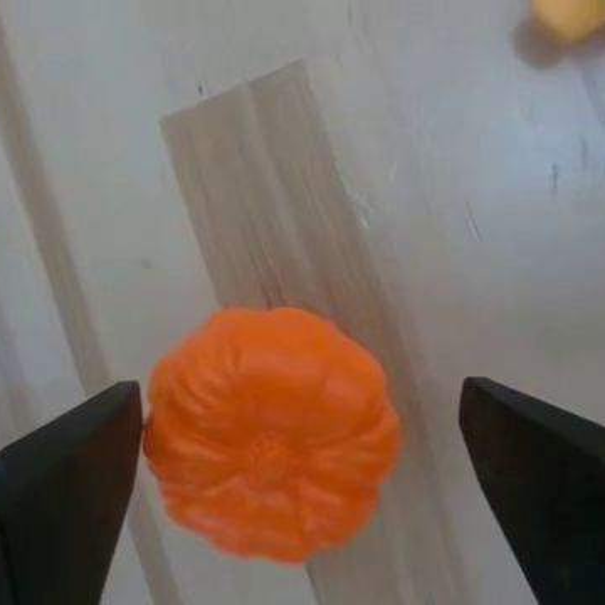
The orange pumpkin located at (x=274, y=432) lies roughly 1.3 centimetres from the fingertips.
